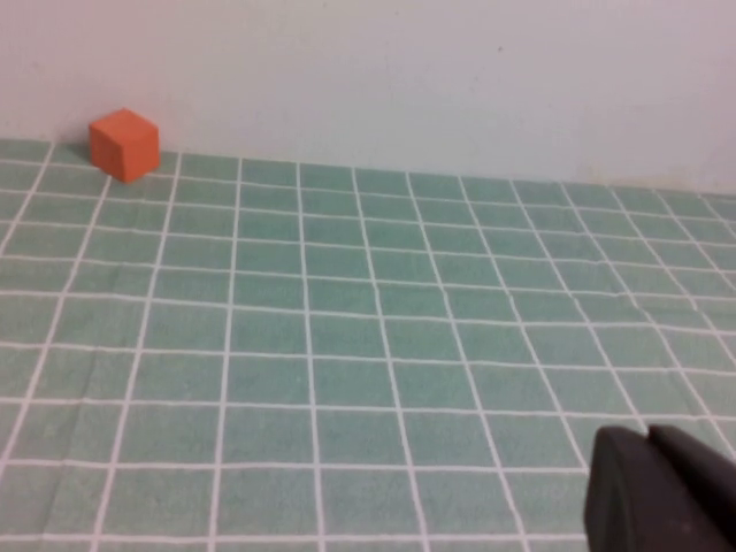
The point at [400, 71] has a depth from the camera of 0.555 m.
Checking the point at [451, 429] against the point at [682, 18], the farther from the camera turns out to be the point at [682, 18].
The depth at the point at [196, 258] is 0.481 m.
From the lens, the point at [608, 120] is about 0.611 m away.
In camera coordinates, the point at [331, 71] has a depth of 0.548 m.
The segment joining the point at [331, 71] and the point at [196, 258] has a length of 0.187 m.
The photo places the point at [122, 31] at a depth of 0.507 m.
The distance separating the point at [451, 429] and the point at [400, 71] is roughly 0.297 m.
